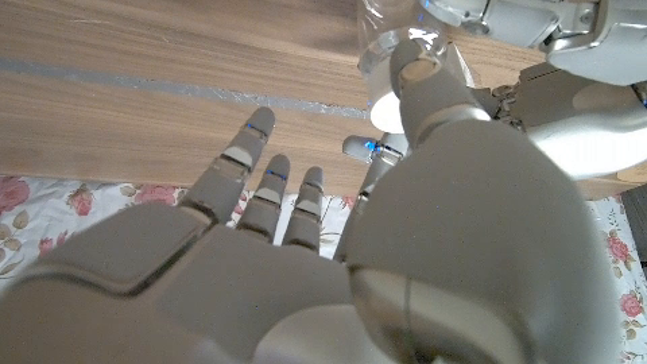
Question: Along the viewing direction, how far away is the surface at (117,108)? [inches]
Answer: 13.6 in

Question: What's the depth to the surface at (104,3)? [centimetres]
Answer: 23.6 cm

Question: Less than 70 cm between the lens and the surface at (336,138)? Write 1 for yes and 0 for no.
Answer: 1

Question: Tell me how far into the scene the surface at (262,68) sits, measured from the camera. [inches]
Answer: 12.0 in

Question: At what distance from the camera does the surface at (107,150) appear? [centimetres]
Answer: 42.1 cm

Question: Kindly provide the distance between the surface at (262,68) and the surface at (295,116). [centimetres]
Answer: 8.5 cm

